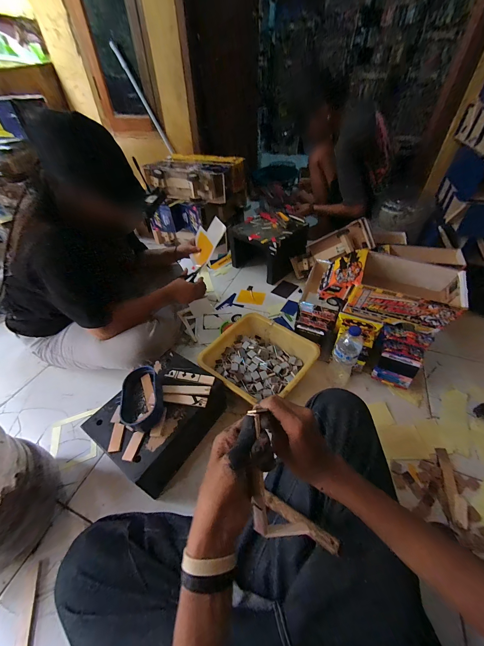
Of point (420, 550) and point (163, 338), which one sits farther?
point (163, 338)

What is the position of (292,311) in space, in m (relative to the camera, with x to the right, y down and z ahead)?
(0.217, -0.048, 1.056)

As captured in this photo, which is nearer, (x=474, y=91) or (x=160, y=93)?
(x=474, y=91)

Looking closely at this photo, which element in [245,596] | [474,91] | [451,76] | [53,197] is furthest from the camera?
[451,76]

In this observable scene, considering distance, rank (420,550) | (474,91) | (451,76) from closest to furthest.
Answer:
(420,550), (474,91), (451,76)

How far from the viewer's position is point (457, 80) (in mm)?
1023

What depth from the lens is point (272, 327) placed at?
31.57 inches

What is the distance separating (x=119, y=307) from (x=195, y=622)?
641 mm

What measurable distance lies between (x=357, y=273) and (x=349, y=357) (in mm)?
225

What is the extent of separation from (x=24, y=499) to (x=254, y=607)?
1.429 feet

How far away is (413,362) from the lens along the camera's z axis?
2.209 feet

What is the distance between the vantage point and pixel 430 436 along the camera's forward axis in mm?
656

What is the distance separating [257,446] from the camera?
0.994 ft

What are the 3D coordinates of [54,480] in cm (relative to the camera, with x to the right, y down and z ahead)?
(-39.1, 32.9, 51.3)

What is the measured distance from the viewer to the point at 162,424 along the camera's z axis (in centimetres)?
55.1

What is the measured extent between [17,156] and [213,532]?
1.515m

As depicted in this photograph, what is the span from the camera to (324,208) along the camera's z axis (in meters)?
1.281

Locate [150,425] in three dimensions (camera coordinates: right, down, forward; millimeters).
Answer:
(-202, 225, 542)

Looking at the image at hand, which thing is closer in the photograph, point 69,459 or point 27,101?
point 69,459

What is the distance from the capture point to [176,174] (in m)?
1.211

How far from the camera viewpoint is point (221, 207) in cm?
128.4

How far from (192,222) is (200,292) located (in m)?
0.405

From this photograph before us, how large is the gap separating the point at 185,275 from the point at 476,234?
1133 mm
